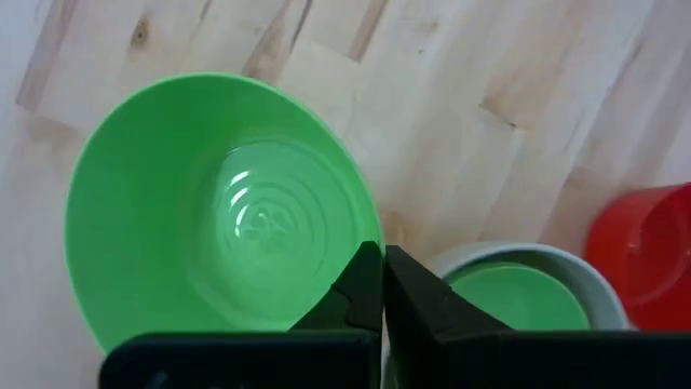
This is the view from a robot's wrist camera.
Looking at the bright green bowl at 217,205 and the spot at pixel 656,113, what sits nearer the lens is the bright green bowl at 217,205.
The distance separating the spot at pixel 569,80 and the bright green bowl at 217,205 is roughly 25.7 centimetres.
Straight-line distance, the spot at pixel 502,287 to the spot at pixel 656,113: 20.2 centimetres.
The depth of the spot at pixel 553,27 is 24.6 centimetres.
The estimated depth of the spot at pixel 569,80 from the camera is 25.3 centimetres.
